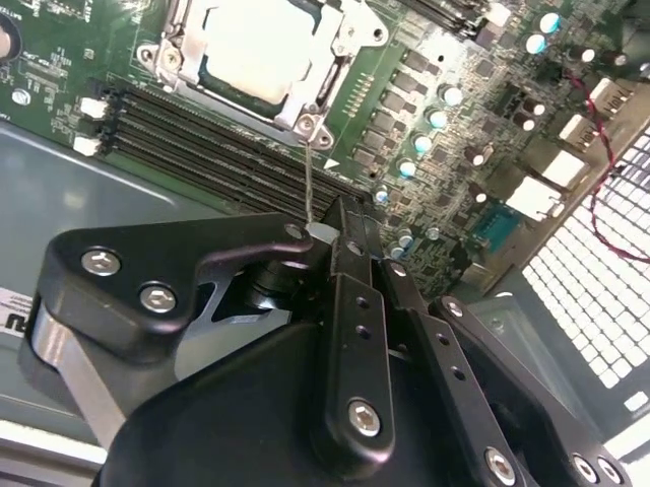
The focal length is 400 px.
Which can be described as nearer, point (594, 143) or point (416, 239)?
point (594, 143)

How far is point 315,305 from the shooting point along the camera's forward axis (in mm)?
102

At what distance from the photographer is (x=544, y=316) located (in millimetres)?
182

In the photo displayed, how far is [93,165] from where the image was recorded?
0.693ft

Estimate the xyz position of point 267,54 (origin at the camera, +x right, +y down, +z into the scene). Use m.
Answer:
(-0.025, -0.085, 0.183)

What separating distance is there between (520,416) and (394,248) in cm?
14.8

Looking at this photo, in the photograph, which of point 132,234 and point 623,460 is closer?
point 132,234

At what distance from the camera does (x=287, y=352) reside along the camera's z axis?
7.7cm

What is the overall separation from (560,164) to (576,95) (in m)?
0.035

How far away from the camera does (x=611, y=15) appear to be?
0.181 metres

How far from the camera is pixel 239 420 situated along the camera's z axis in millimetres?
60

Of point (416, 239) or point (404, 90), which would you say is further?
point (416, 239)

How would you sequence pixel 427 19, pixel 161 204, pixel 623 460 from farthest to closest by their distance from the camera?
pixel 161 204 > pixel 427 19 > pixel 623 460

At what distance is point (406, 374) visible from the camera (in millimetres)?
86

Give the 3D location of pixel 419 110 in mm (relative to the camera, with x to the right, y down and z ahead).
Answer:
(49, -66, 202)

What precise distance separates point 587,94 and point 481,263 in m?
0.096

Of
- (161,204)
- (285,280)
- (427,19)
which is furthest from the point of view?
(161,204)

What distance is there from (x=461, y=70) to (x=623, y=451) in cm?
16.7

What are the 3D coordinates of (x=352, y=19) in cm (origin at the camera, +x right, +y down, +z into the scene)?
(1.3, -10.0, 18.0)

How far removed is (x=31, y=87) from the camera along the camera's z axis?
0.647ft

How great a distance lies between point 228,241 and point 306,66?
0.411ft

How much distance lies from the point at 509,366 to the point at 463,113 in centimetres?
14.3

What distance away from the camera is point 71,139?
0.690 ft
